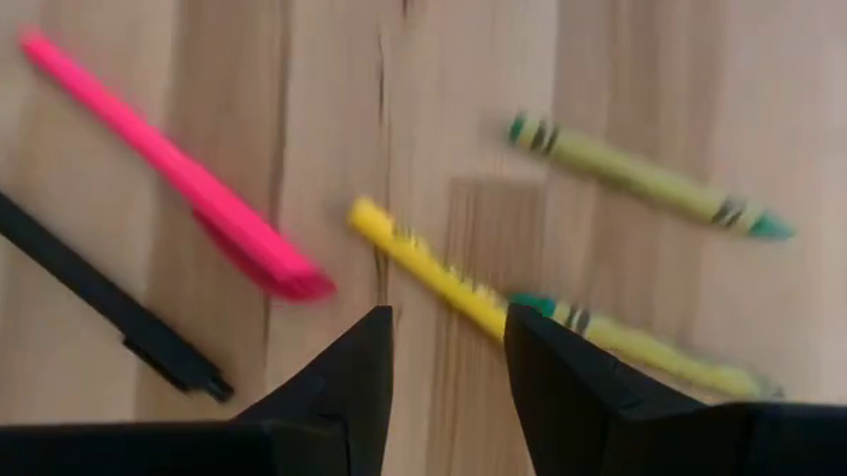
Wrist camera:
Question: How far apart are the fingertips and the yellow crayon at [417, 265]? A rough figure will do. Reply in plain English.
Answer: 4 cm away.

